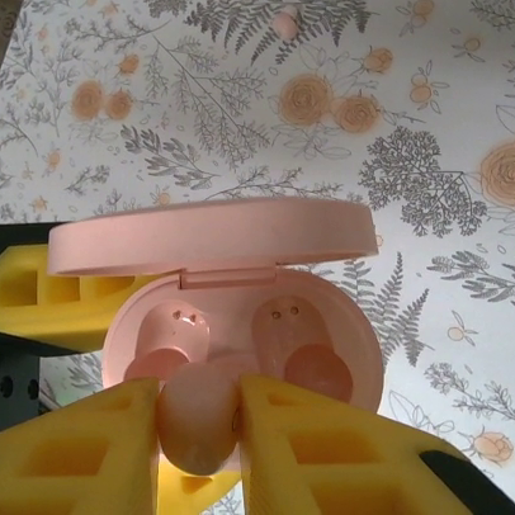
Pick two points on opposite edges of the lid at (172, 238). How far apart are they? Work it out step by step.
True size ≈ 5.4 cm
Opposite edges: (48, 248), (373, 224)
Apparent size = sqrt((373 - 48)^2 + (248 - 224)^2) = 326 px
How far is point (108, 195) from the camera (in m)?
0.45
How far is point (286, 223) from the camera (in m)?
0.07
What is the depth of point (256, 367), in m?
0.10
